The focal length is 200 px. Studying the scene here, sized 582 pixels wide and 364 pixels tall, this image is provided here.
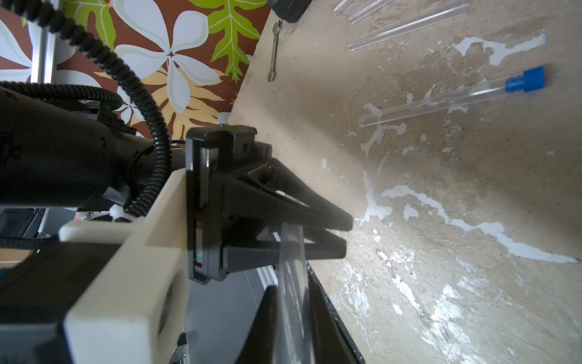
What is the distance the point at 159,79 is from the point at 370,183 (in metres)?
0.627

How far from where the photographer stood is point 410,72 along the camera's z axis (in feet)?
0.806

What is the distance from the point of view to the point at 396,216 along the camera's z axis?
232mm

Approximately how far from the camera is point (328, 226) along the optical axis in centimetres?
12.7

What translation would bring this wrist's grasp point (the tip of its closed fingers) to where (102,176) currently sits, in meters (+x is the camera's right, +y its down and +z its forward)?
(-0.118, -0.053, 0.033)

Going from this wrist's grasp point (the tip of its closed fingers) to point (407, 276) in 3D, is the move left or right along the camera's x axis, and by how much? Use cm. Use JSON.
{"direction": "right", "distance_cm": 12.4}

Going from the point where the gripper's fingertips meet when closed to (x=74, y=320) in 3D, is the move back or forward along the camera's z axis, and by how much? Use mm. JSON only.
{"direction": "back", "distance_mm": 49}

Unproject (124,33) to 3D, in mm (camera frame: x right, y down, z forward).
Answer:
(-402, -336, 496)

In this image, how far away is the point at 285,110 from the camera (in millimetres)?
434

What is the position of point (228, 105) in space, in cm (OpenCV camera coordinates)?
(-21.1, -24.5, 70.8)

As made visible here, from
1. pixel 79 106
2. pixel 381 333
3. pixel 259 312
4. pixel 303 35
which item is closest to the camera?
pixel 259 312

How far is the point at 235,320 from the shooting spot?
0.442 metres

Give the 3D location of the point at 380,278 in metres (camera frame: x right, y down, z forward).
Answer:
(0.105, 0.104, 0.235)

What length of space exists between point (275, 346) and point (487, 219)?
20.7 centimetres

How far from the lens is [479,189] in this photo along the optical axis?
0.182 meters

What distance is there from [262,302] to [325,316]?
0.081 feet

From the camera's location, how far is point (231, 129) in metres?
0.143

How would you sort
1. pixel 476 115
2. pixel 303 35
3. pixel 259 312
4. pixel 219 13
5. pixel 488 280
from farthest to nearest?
pixel 219 13 → pixel 303 35 → pixel 476 115 → pixel 488 280 → pixel 259 312

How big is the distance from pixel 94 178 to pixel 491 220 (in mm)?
298

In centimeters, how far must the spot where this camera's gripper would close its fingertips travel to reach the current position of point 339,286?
20.7

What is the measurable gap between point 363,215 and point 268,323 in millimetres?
218

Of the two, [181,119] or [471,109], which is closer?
[471,109]

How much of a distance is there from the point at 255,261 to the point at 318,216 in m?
0.049

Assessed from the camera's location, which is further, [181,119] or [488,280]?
[181,119]

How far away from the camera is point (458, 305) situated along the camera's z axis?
0.181m

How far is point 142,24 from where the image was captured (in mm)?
502

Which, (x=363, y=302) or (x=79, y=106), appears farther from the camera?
(x=363, y=302)
